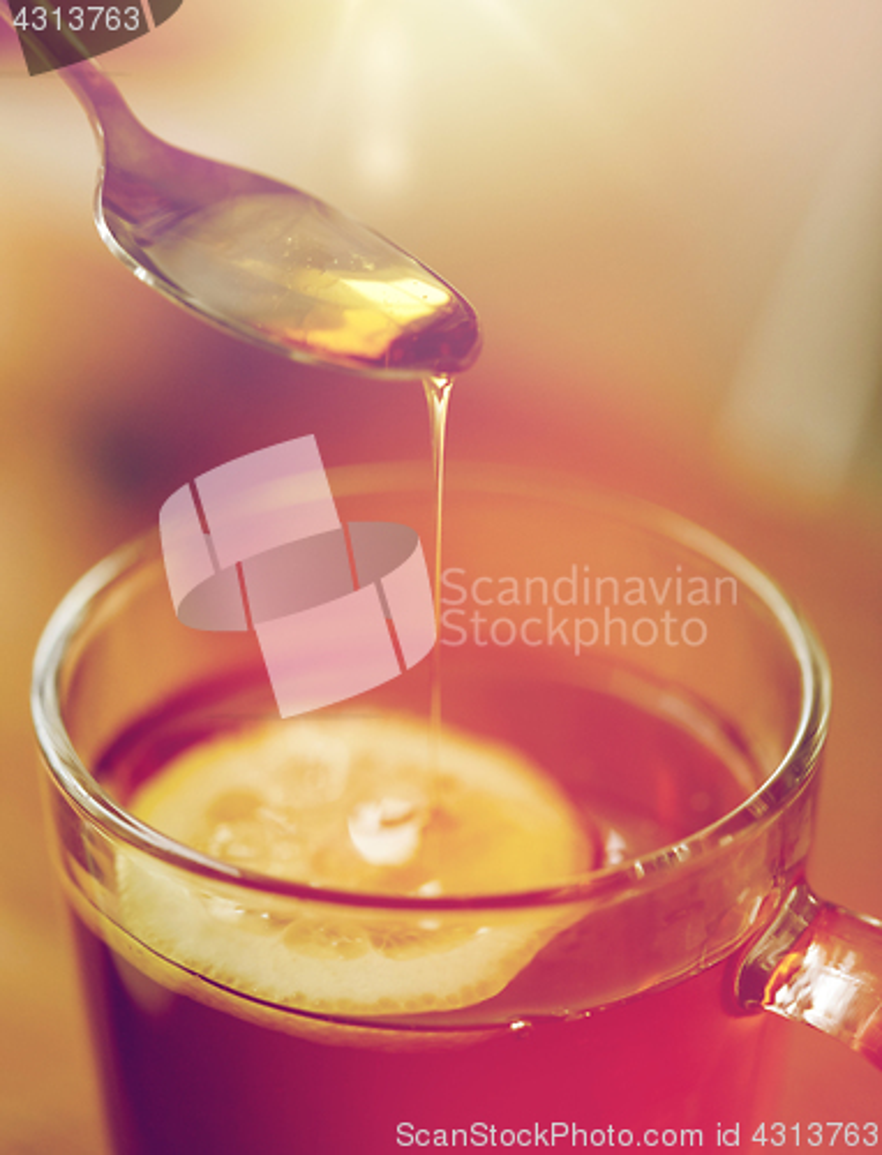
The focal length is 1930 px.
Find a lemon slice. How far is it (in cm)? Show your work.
Pixel: (359, 851)
Edge pixels: (118, 865), (589, 865)
Size in pixels = 589 - 118 = 471 px
Physical size ≈ 5.1 cm
Distance from the camera = focal length · physical size / size in pixels = 1930 · 5.1 / 471 = 20.9 cm
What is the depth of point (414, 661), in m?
0.24
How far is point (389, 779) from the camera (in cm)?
22.0
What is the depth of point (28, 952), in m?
0.26
